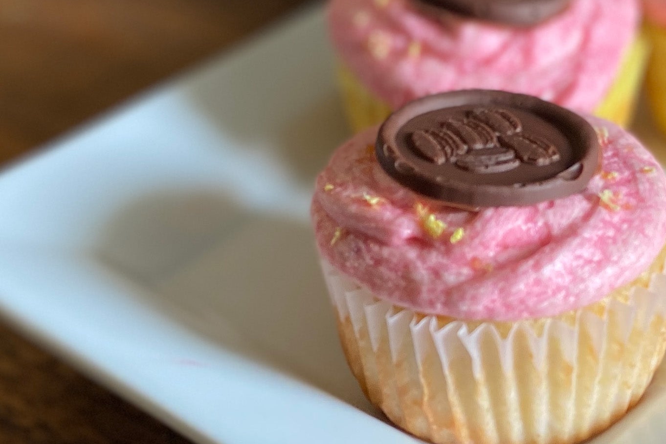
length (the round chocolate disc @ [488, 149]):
0.04 metres
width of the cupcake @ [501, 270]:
0.07 metres
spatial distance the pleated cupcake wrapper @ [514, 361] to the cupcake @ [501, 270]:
0.02 metres
